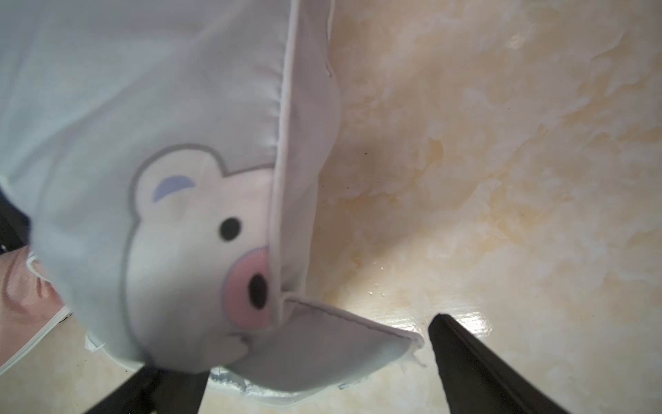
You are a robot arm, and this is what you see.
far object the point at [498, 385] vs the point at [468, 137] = The point at [468, 137]
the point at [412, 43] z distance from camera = 216 millimeters
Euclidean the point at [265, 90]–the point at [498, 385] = 103 millimeters
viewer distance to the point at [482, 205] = 194 millimeters
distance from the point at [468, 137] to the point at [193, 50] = 207 millimeters
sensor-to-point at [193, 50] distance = 81 millimeters
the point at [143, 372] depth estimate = 68 millimeters
